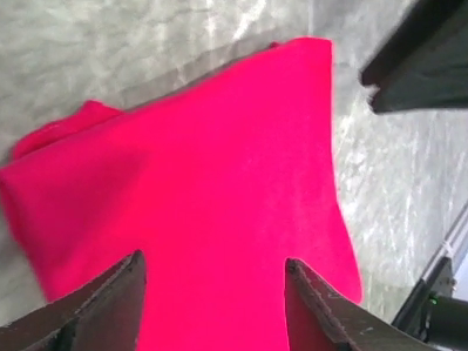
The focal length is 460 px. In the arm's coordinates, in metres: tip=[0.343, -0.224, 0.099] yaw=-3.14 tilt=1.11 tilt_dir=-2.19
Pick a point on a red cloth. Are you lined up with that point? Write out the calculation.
Red cloth: pixel (211, 179)
Where the gripper would land if lowered straight down: (95, 244)
Error right in the picture ≈ 0.066 m
Error up in the picture ≈ 0.028 m
Picture right, in the arm's axes = (cos(yaw), sin(yaw)) = (cos(-3.14), sin(-3.14)) = (-1.000, -0.002)
Picture up, in the arm's axes = (-sin(yaw), cos(yaw)) = (0.002, -1.000)
Move = error right * picture right + error up * picture up = 0.066 * (-1.000, -0.002) + 0.028 * (0.002, -1.000) = (-0.066, -0.028) m
Target = tip + move = (0.343, -0.224) + (-0.066, -0.028) = (0.277, -0.252) m
Distance to move = sqrt((-0.066)^2 + (-0.028)^2) = 0.072 m
Lined up (within 0.02 m)? 0.072 >= 0.02, so no
